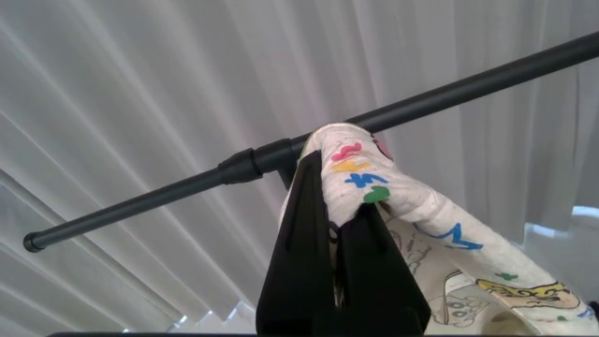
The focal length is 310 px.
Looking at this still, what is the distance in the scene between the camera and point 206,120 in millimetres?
929

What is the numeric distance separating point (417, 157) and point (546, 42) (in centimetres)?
47.2

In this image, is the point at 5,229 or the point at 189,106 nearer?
the point at 189,106

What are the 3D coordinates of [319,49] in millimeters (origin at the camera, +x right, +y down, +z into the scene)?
(58, -331, 826)

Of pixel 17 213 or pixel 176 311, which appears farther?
pixel 176 311

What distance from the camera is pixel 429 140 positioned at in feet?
3.388

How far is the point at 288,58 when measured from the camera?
83.8cm

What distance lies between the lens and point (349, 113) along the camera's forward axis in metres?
0.946

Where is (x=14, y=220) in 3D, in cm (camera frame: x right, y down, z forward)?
(-103.3, 18.3, 108.5)

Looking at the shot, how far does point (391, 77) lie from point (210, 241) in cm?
91.1

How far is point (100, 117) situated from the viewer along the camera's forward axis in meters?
0.884

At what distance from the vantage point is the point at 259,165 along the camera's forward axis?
1.036 ft

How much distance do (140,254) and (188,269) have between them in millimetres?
205

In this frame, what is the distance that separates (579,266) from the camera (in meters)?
1.160

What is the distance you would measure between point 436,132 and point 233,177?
881 millimetres

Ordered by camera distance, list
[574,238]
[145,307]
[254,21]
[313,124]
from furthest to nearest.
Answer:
[145,307] → [574,238] → [313,124] → [254,21]

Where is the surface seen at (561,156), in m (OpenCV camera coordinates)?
(0.931, -0.048, 1.064)

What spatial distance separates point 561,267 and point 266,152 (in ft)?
4.679

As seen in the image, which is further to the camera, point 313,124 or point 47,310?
point 47,310

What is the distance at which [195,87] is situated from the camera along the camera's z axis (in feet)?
2.827

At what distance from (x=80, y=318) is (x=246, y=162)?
1.709 m

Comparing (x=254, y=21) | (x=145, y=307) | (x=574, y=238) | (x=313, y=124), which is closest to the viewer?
(x=254, y=21)

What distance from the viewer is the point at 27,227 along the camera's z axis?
3.592ft
